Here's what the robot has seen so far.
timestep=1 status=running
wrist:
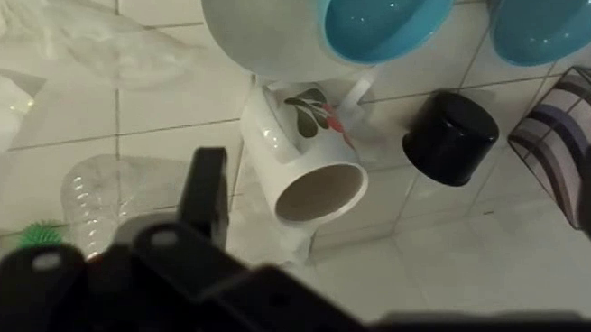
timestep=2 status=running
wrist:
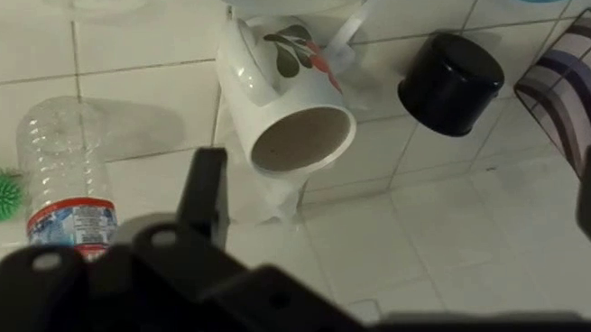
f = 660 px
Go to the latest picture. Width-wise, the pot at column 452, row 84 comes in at 75 mm.
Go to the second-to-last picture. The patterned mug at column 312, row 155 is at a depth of 501 mm.
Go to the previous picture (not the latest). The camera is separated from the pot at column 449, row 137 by 606 mm.
